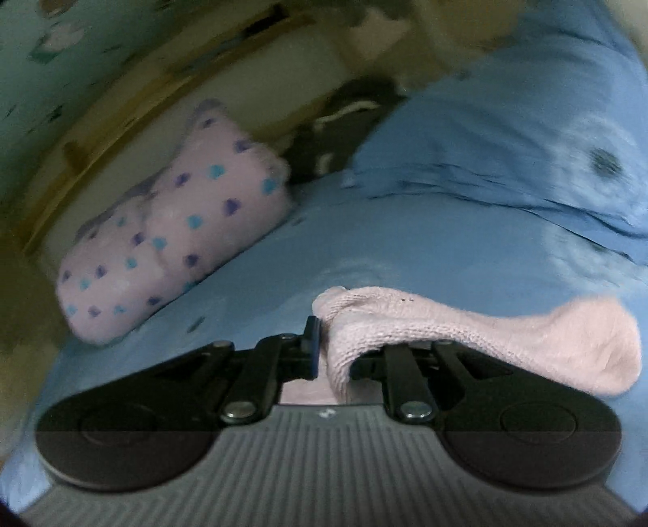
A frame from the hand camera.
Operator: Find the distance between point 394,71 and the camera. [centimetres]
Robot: 88.9 centimetres
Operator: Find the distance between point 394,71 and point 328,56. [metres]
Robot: 0.431 metres
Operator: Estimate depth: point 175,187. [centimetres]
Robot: 70.6 centimetres
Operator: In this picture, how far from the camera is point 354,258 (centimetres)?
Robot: 43.7 centimetres
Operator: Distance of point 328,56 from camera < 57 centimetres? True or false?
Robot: false
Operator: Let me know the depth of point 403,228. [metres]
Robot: 0.424 metres
